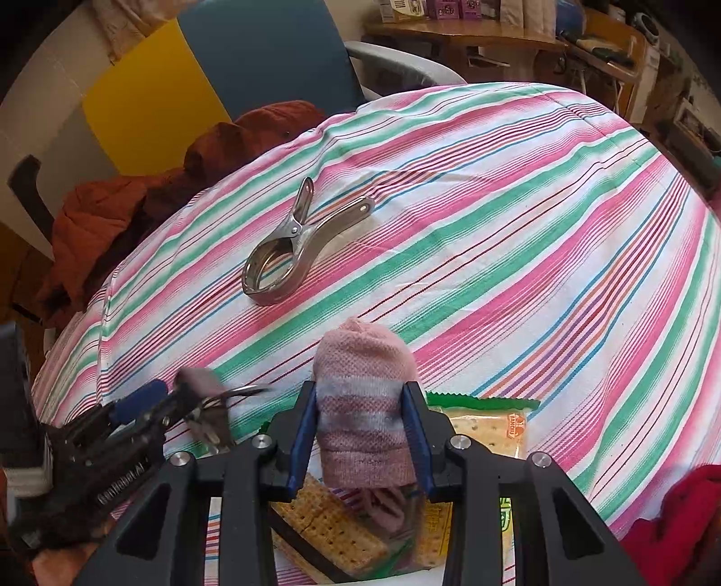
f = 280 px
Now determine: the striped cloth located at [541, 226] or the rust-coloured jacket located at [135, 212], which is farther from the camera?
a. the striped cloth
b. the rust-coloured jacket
b
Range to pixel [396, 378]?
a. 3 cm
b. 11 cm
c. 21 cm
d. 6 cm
b
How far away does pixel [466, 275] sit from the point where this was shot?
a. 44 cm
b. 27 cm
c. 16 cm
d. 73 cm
c
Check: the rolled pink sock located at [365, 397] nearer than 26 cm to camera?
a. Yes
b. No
a
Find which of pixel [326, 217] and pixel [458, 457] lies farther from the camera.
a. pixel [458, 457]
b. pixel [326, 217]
b
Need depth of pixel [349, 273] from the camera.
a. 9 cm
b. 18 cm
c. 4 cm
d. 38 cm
b
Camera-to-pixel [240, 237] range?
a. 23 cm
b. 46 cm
a
